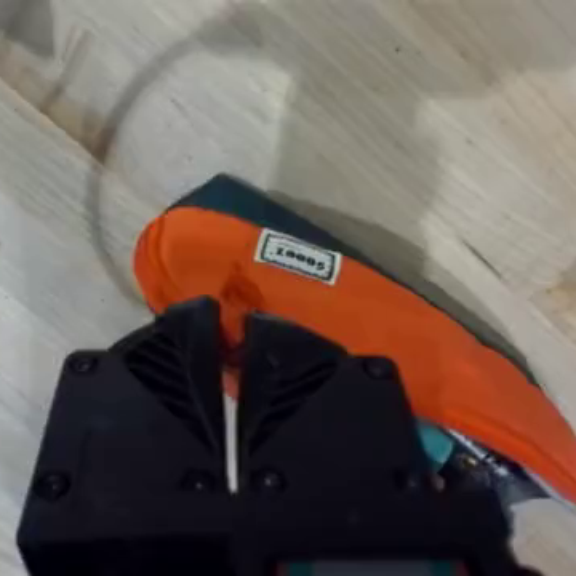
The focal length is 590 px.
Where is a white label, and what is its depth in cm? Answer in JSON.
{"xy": [280, 250], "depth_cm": 25.5}
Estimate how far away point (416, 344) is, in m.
0.235
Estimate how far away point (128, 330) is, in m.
0.321
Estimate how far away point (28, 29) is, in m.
0.273
